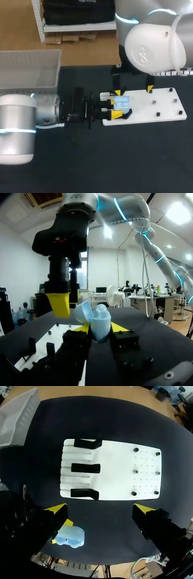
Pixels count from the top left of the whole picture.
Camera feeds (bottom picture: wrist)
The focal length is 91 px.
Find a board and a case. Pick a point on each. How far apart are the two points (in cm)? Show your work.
Board: pixel (114, 477), depth ≈ 23.2 cm
Case: pixel (70, 536), depth ≈ 8.9 cm
Offset across the image ≈ 9.8 cm
Depth offset = 23.2 - 8.9 = 14.3 cm
Distance = √(offset across the image² + depth offset²) = √(9.8² + 14.3²) = 17.3 cm
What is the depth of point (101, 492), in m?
0.229
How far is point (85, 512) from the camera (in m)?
0.230
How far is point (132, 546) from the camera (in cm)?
24.6
